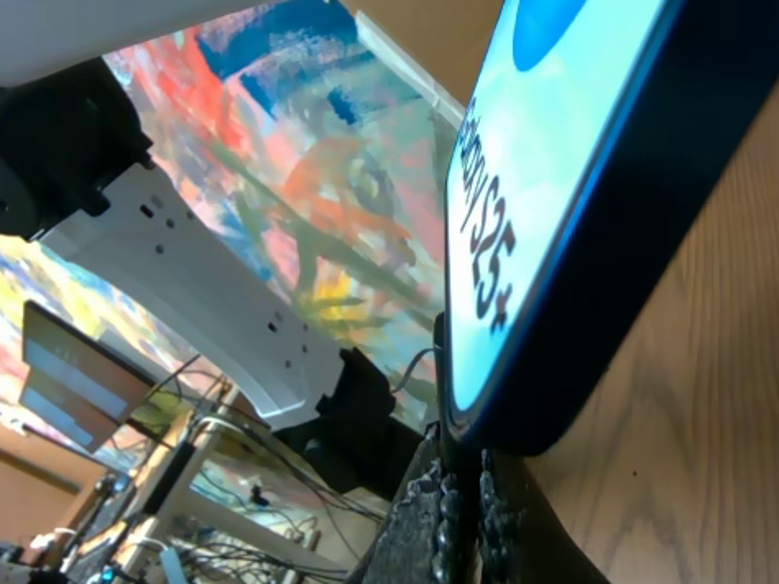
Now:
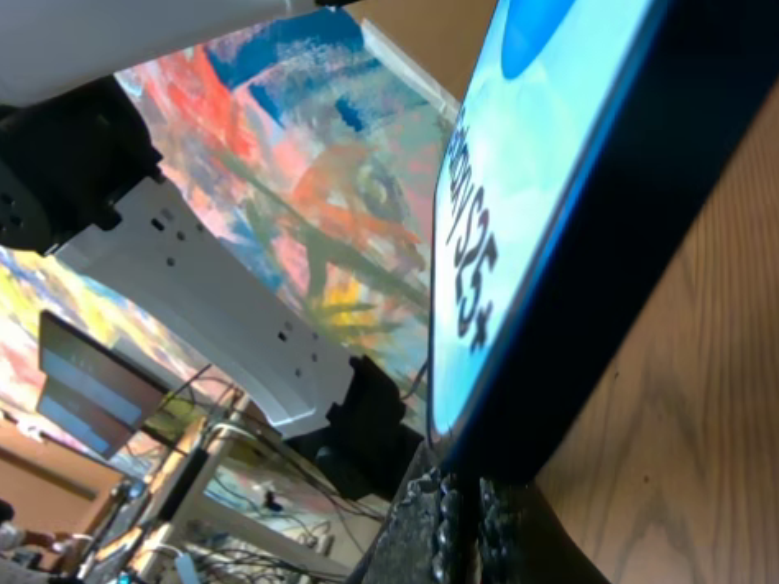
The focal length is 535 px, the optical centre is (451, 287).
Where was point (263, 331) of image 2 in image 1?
[253, 321]
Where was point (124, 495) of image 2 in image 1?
[108, 489]
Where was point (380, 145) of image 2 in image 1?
[372, 139]
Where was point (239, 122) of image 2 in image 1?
[230, 113]
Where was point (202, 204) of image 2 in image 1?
[192, 196]
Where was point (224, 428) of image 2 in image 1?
[211, 422]
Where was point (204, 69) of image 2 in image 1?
[195, 59]
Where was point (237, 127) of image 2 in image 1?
[228, 118]
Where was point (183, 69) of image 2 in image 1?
[173, 58]
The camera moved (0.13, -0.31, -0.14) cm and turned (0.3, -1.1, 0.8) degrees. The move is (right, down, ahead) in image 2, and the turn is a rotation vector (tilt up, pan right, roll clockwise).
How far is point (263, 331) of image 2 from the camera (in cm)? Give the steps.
Match in image 1: (253, 321)
Lens distortion: small
Without the rotation = (253, 321) rotated by (-0.3, 1.1, -0.8) degrees = (265, 326)
Shift in y = 326 - 331 = -5 px, too small to triangulate
Depth ≈ 35.5 cm
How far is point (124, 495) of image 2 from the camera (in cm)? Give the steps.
Match in image 1: (108, 489)
Lens distortion: small
Without the rotation = (108, 489) rotated by (-0.3, 1.1, -0.8) degrees = (124, 494)
Shift in y = 494 - 495 = -1 px, too small to triangulate
Depth ≈ 230.5 cm
